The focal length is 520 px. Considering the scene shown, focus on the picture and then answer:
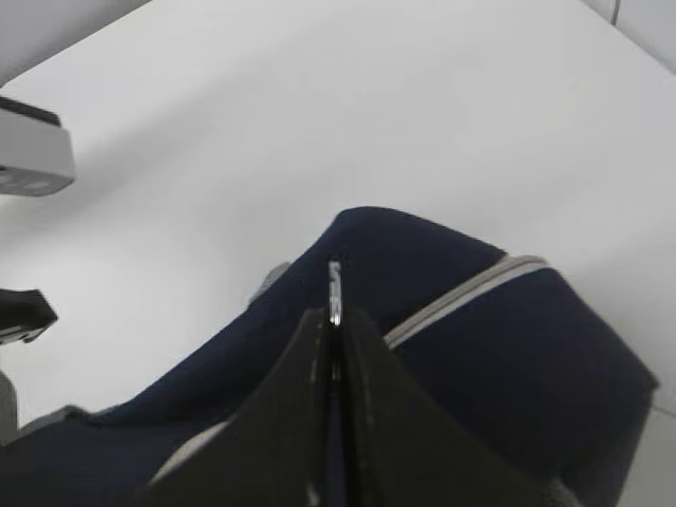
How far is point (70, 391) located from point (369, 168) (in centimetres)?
31.3

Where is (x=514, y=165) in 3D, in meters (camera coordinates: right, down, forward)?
(0.139, -0.055, 0.415)

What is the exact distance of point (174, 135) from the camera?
55.9 cm

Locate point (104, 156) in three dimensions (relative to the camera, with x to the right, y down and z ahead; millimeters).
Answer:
(-261, -85, 575)

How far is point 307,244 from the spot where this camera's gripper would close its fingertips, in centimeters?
31.7

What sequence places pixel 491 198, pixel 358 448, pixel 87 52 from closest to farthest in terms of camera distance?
1. pixel 358 448
2. pixel 491 198
3. pixel 87 52

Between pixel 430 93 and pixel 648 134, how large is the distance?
18.1 centimetres

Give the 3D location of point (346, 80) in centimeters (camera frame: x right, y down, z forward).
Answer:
(0.6, -15.4, 52.3)

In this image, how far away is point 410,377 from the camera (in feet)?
0.287

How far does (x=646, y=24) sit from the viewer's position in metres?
0.433

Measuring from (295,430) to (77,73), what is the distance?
0.730 meters

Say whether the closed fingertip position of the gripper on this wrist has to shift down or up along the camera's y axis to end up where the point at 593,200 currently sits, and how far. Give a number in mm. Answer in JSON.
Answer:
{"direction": "up", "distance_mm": 50}

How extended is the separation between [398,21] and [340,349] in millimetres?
509

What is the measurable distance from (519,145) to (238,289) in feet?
0.854

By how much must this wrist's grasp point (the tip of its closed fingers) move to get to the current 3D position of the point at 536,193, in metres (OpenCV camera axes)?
(0.150, -0.056, 0.276)

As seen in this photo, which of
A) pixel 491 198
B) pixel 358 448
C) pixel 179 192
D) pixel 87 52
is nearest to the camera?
pixel 358 448

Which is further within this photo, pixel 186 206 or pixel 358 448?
pixel 186 206

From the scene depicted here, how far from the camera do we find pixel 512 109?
444 millimetres

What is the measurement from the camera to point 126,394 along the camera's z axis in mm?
414

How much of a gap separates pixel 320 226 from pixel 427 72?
186 mm

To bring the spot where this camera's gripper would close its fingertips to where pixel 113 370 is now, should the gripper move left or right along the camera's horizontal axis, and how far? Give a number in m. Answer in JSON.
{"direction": "left", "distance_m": 0.186}

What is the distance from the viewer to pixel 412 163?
44.6cm

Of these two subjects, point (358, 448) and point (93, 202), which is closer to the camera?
point (358, 448)

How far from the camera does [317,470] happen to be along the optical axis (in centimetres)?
6.2

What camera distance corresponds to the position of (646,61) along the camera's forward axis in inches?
16.82

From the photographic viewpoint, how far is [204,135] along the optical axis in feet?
1.786

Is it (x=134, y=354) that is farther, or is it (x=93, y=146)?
(x=93, y=146)
